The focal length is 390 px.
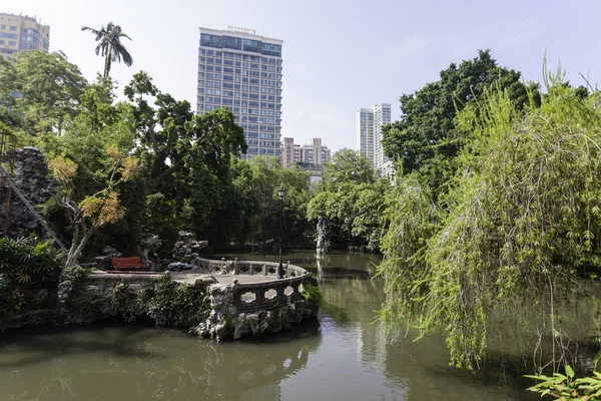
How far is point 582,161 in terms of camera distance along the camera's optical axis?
6059mm

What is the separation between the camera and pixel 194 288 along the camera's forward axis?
13430 millimetres

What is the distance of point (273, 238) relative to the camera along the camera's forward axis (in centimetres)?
4991

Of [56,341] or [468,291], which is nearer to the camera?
[468,291]

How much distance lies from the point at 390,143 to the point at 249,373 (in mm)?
24627

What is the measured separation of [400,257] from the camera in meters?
9.25

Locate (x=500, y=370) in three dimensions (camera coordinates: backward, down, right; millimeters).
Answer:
(-10023, 4335, 5103)

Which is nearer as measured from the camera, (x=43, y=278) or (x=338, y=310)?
(x=43, y=278)

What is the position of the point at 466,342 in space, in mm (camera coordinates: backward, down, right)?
(-7113, 2568, 3004)

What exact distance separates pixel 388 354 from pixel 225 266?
9.75m

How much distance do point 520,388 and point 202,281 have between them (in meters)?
9.61

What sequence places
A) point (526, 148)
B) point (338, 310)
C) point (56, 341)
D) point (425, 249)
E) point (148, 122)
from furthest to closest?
point (148, 122) → point (338, 310) → point (56, 341) → point (425, 249) → point (526, 148)

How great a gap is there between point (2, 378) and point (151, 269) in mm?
9885

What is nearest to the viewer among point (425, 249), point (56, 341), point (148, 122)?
point (425, 249)

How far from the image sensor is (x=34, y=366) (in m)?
10.2

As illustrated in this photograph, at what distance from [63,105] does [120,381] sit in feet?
98.6

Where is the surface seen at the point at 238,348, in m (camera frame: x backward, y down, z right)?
(-11.84, 4.45, -1.86)

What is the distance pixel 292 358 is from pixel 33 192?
14685 mm

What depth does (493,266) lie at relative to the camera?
7.06 m

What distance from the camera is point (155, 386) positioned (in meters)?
9.27

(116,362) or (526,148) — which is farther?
(116,362)

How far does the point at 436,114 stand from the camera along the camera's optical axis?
2852 centimetres

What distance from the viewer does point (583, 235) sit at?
6.56 metres
